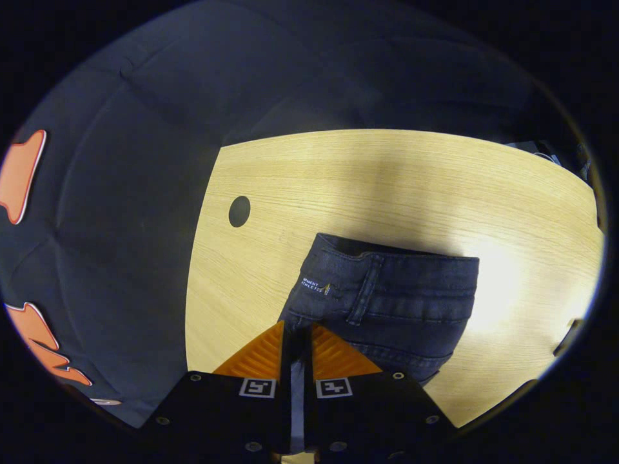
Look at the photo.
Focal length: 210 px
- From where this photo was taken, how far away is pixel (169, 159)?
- The camera is 12.0 in from pixel (169, 159).
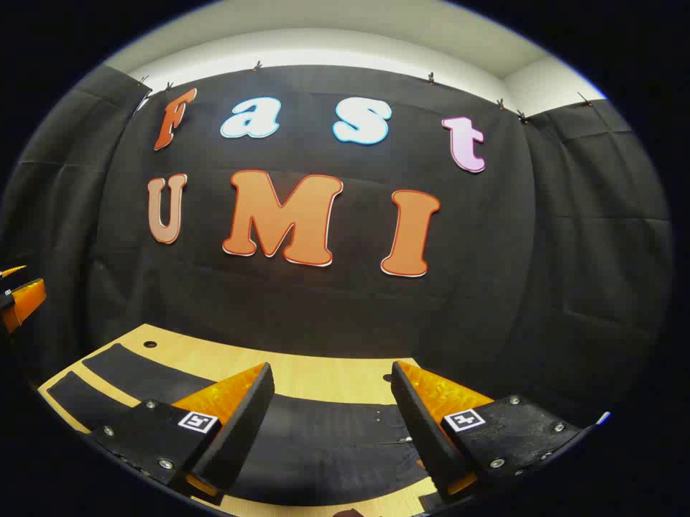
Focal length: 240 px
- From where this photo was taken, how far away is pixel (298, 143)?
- The camera is 25.0 in from pixel (298, 143).
